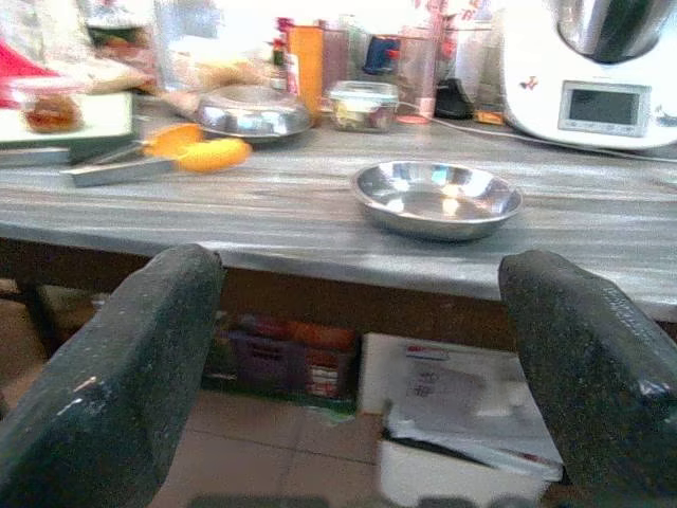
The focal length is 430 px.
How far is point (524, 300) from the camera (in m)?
0.093
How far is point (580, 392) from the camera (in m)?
0.071
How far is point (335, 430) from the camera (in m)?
1.001
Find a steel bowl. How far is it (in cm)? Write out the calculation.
Pixel: (257, 113)
Endpoints: (196, 113), (308, 113)
Apparent span = 308 − 196 = 112 px
Real span ≈ 15.7 cm
Depth = focal length × real span ÷ apparent span = 430 × 15.7 ÷ 112 = 60.3 cm
